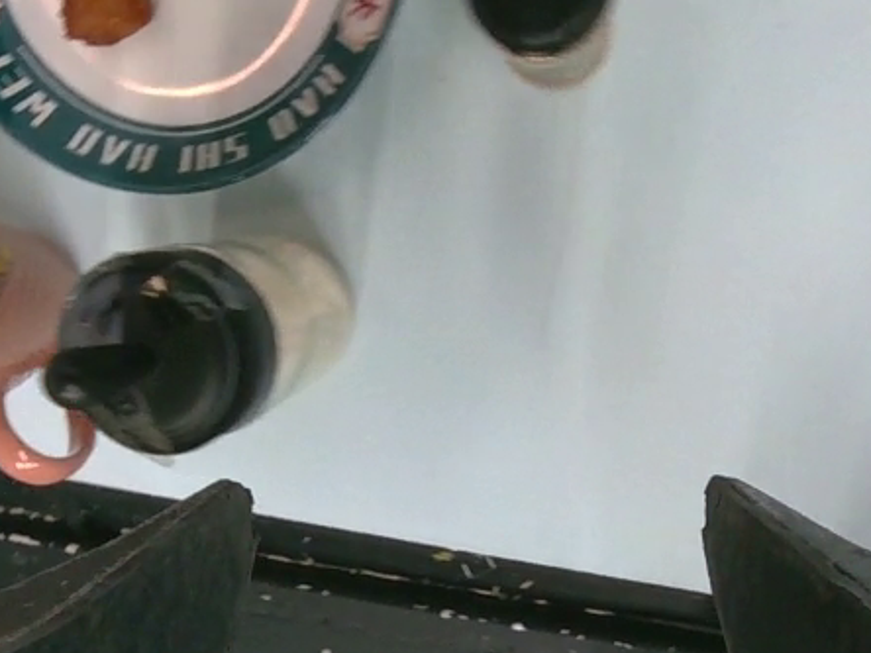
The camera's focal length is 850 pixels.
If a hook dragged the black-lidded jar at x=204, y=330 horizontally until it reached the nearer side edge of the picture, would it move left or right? Left
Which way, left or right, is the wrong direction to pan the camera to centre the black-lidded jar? Right
